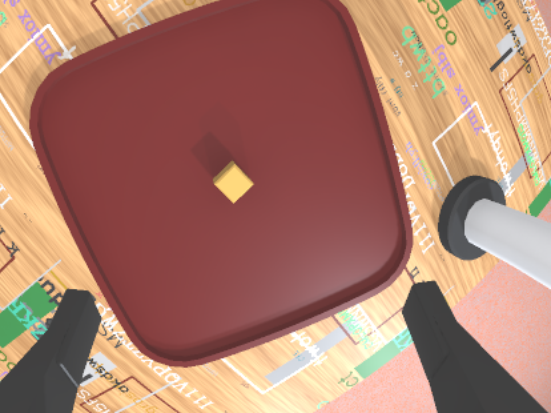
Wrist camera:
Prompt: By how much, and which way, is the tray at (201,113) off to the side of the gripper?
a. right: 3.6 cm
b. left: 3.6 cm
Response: b.

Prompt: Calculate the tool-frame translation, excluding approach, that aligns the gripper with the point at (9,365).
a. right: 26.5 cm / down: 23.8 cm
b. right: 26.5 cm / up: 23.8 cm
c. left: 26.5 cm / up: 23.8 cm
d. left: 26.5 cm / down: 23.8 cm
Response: d.

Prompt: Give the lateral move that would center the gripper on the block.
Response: Left: 1.1 cm

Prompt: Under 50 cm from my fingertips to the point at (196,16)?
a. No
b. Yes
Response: b.

